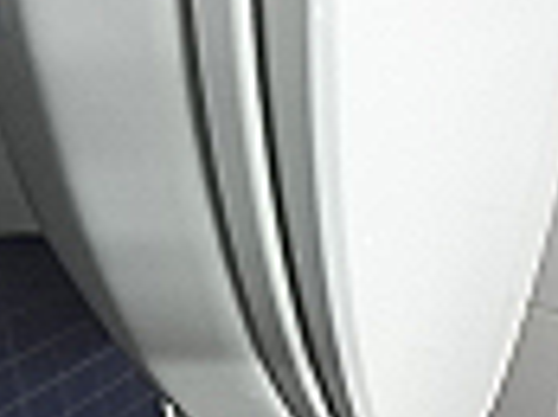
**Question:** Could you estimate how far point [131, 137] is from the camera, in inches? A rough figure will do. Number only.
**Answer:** 7

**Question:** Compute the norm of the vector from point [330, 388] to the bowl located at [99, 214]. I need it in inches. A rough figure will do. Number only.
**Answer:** 4

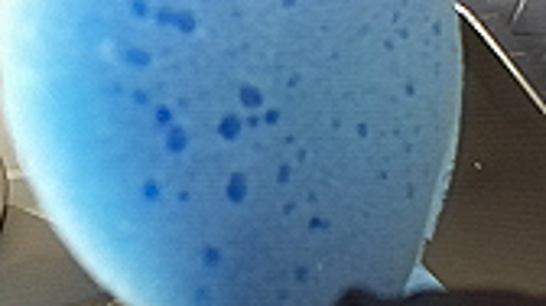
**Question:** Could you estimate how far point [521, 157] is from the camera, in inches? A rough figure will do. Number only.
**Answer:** 8

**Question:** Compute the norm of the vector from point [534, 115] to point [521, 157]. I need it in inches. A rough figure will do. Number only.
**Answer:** 1

